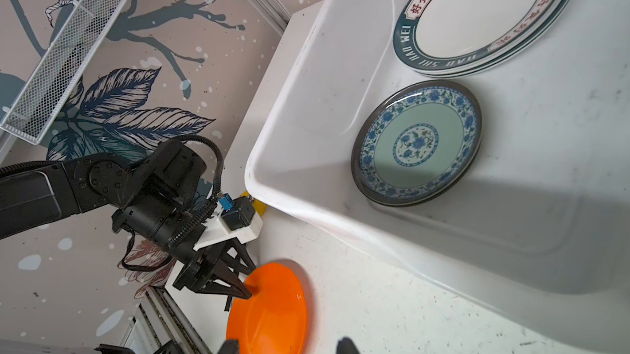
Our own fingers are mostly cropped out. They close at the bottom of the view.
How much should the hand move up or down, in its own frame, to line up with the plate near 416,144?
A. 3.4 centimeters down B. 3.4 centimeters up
A
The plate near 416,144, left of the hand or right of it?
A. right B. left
A
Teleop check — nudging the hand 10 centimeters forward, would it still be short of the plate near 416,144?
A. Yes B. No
A
